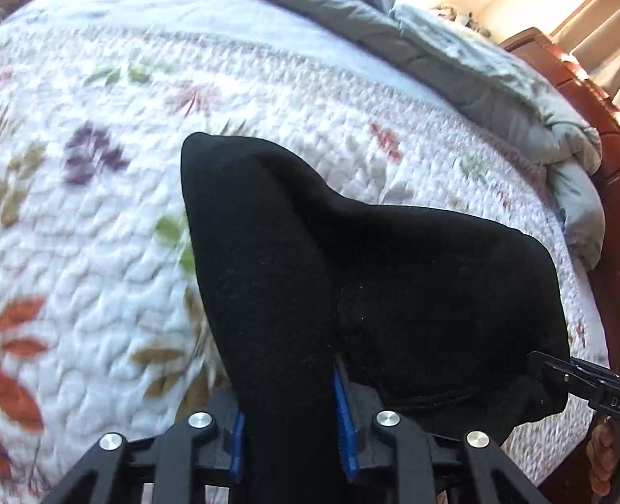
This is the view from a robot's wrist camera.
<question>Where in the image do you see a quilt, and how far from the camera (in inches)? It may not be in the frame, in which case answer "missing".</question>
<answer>(72, 245), 6.4 inches</answer>
